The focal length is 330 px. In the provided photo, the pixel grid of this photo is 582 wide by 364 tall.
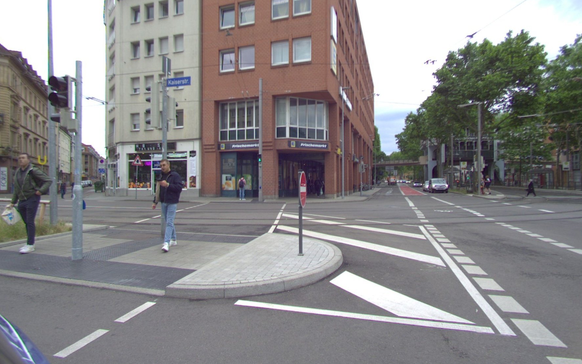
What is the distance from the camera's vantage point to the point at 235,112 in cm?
2871

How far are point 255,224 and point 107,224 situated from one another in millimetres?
4858

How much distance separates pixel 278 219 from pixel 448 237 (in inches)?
230

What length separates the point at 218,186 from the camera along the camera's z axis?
25.2 meters

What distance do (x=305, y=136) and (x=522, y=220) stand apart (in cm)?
1518

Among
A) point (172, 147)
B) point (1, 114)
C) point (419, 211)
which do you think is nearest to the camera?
point (419, 211)

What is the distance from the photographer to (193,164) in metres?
25.3

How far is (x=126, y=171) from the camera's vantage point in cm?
2734

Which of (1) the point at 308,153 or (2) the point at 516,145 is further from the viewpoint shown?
(2) the point at 516,145

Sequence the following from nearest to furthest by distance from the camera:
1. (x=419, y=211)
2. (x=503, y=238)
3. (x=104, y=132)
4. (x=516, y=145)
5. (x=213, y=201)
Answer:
1. (x=503, y=238)
2. (x=419, y=211)
3. (x=213, y=201)
4. (x=104, y=132)
5. (x=516, y=145)

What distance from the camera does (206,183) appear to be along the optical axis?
25.2 m

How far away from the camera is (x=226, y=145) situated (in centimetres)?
2493

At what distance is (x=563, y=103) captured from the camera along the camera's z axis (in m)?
38.1

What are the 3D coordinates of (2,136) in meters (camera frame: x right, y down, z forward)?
(-32.64, -4.96, 35.81)

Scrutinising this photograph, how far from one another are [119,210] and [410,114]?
55456 mm

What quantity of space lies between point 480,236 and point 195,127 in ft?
70.6

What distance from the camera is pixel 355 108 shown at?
130 feet

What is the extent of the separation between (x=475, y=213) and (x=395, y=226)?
19.3 feet

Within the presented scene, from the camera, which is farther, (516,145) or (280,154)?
(516,145)

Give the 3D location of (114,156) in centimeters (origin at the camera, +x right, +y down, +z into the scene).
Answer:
(-1584, -218, 2879)

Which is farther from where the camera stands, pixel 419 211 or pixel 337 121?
pixel 337 121

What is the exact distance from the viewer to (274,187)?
23634 mm

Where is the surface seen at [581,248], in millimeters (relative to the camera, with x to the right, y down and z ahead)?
(5658, 1264, 6649)
